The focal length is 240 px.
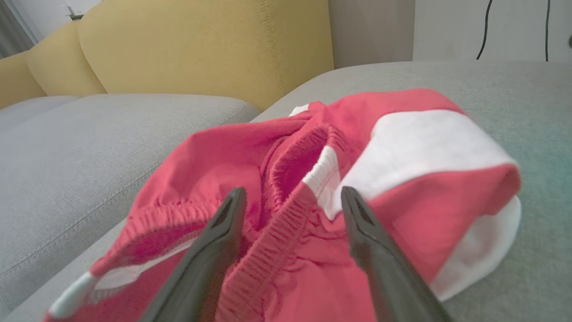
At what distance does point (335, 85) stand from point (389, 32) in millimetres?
406

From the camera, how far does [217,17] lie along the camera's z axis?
1.951ft

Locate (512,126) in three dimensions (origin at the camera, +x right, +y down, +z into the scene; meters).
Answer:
(0.207, -0.032, 0.210)

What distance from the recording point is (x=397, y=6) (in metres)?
0.64

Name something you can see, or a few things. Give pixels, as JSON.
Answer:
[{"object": "elastic waistband", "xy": [273, 243]}]

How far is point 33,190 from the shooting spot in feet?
1.33

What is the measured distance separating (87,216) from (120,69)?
97.0cm

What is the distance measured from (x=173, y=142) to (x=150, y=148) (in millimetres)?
40

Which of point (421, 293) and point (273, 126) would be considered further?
point (273, 126)

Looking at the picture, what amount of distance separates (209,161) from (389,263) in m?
0.11

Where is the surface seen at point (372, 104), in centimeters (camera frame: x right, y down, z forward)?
(4.9, -3.2, 13.7)

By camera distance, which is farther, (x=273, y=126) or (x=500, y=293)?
(x=273, y=126)

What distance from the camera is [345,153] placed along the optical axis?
12.4 centimetres

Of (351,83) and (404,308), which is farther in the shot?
(351,83)

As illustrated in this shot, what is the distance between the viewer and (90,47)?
44.81 inches

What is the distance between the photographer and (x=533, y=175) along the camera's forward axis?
0.526 ft

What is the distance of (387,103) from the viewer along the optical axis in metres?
0.13

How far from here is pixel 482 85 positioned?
291 millimetres
